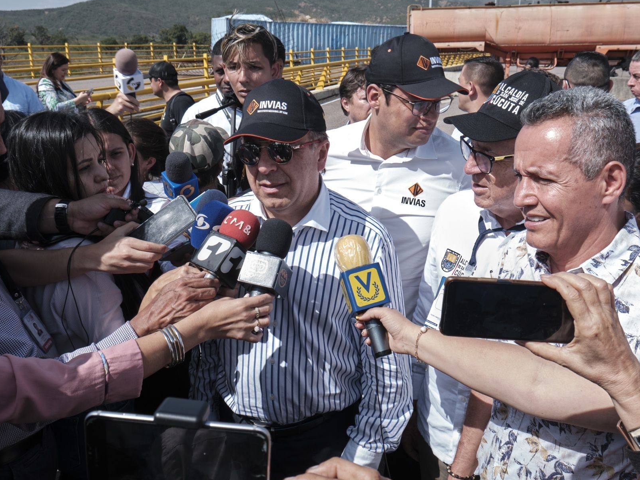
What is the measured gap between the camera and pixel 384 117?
3.39 metres

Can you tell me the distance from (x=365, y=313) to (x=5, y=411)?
1.20 m

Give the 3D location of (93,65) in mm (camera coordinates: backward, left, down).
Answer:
(-17301, 7565, -5838)

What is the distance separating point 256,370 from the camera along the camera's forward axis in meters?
2.24

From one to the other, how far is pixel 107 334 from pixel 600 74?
5475mm

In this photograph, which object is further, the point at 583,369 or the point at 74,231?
the point at 74,231

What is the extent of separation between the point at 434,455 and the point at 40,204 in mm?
2192

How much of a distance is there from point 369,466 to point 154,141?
286cm

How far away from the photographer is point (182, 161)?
2990 mm

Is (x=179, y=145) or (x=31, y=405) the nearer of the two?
(x=31, y=405)

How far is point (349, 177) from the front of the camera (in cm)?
348

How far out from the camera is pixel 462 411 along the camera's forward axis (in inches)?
94.5

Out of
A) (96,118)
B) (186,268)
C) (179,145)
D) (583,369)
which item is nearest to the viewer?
(583,369)

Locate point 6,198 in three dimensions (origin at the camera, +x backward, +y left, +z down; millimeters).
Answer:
(-2161, 1300, -171)

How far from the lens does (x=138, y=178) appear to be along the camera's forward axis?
309 centimetres

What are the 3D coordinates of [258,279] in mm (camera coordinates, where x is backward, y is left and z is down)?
(-1801, 215, 139)

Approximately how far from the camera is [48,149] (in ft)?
7.43

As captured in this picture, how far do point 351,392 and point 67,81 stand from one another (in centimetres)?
2255

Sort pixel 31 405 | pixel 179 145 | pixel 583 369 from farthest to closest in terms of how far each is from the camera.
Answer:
1. pixel 179 145
2. pixel 31 405
3. pixel 583 369

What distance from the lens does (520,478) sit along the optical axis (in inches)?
71.9

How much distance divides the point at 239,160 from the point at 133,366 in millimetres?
2386

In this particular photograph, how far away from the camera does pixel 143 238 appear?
2068 mm

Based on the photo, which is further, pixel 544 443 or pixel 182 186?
pixel 182 186
